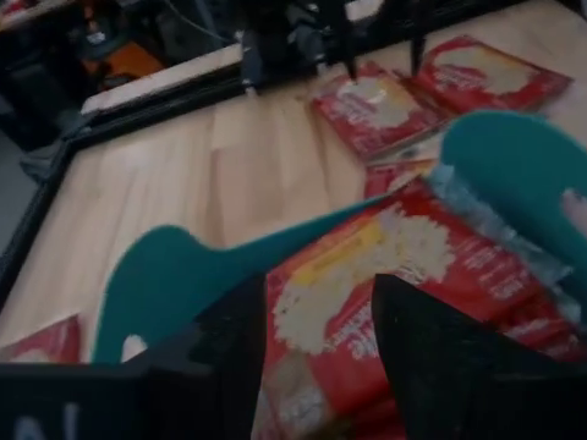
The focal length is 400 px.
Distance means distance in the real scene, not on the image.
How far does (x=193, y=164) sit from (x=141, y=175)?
3.19 inches

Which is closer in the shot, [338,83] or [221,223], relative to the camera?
[221,223]

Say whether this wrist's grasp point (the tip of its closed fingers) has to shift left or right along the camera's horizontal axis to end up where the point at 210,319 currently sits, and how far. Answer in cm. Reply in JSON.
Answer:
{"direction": "left", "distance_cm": 2.5}

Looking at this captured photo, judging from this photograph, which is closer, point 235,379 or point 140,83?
point 235,379

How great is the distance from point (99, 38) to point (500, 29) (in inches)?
104.53

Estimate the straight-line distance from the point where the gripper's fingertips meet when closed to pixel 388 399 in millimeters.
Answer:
118

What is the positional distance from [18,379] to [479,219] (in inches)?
10.01

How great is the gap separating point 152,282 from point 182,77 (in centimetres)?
51.3

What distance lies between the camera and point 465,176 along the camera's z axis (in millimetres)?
263

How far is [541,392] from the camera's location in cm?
4.7

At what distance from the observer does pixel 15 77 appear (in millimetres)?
2525

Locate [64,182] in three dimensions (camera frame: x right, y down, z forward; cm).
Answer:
(-34.2, -5.6, 58.4)

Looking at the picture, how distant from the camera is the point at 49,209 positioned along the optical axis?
54.7 centimetres

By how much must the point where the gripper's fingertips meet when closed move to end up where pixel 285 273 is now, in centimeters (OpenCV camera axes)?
(-1.4, 1.5, 14.9)

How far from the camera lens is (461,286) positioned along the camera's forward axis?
0.717 ft

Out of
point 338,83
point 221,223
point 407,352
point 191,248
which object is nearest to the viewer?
point 407,352

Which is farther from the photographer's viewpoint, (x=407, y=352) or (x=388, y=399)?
(x=388, y=399)

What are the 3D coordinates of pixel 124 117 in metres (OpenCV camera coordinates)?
(-0.272, -0.164, 0.633)

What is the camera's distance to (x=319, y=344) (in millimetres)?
221

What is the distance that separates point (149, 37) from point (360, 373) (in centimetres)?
304.1

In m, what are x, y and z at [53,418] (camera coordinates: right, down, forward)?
(-0.021, 0.018, 0.034)

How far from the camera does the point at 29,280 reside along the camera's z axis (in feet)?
1.498

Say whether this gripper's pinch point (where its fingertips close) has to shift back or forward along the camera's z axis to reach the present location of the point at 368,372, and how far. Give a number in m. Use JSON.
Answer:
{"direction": "forward", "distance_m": 0.093}

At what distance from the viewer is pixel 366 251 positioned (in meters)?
0.249

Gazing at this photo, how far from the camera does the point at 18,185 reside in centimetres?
260.1

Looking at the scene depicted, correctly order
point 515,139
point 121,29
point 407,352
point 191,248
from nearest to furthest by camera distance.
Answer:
point 407,352, point 515,139, point 191,248, point 121,29

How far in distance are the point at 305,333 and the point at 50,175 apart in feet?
1.708
